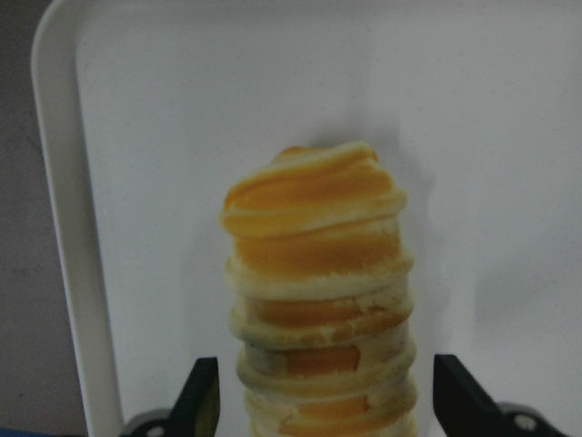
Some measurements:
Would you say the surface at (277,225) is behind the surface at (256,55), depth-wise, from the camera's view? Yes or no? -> no
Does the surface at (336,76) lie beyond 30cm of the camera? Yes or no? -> no
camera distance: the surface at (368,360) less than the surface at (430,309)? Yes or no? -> yes
